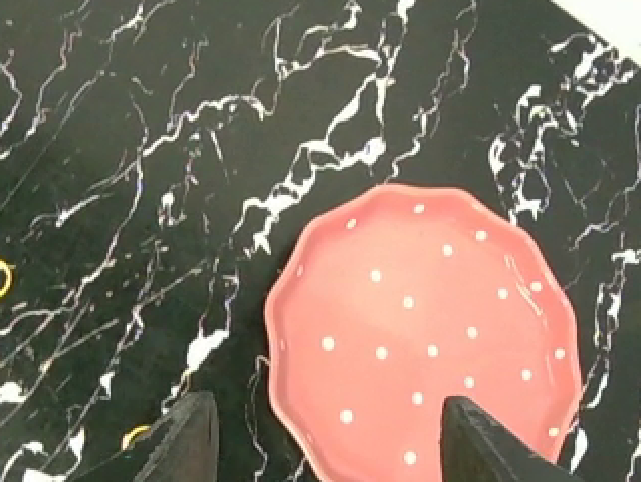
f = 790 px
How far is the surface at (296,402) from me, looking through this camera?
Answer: 41.8 centimetres
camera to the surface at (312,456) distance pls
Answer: 40.2 centimetres
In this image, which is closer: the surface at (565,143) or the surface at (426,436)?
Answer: the surface at (426,436)
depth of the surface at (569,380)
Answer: 46.8 centimetres
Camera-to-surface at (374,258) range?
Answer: 46.0 centimetres
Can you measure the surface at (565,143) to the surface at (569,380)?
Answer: 17.0 centimetres
